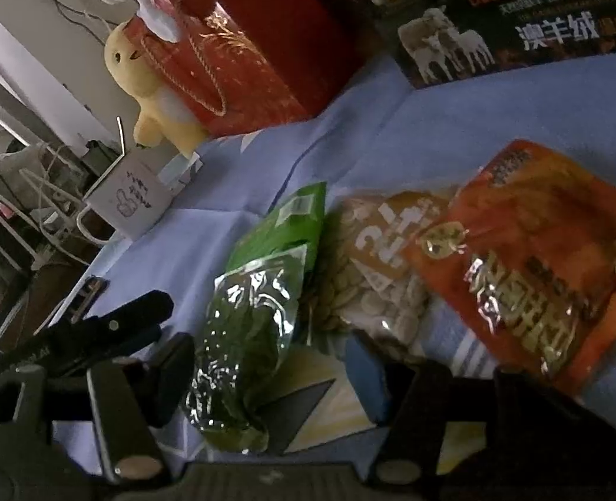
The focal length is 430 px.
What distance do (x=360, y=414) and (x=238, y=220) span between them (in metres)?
0.187

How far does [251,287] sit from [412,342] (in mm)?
72

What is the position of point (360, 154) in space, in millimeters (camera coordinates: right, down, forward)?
(31, -55, 248)

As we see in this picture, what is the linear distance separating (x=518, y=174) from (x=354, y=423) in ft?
0.315

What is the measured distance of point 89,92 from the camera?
63.5cm

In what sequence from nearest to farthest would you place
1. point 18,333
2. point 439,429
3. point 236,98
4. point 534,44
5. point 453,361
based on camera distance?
point 439,429, point 453,361, point 534,44, point 236,98, point 18,333

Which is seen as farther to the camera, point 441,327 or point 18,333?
point 18,333

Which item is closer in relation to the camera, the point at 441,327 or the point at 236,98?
the point at 441,327

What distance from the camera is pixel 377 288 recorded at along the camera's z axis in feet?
0.502

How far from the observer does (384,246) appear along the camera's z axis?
16.2 centimetres

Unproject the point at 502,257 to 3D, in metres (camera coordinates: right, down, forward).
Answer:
(0.057, 0.002, 0.119)

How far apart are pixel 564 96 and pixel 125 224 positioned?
1.367ft

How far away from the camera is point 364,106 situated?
29.3cm

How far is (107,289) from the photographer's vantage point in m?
0.407

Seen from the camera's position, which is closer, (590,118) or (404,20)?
(590,118)

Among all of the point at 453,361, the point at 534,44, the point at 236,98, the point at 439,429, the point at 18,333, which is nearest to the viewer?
the point at 439,429

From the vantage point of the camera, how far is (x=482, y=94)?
0.691 ft

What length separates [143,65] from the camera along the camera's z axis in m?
0.453

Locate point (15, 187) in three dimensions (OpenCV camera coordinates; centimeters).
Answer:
(-52.6, -11.3, 66.0)

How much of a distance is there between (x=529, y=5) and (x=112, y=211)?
41.9 cm

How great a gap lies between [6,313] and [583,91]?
34.10 inches

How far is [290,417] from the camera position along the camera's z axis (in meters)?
0.147

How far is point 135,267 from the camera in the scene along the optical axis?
0.389 metres
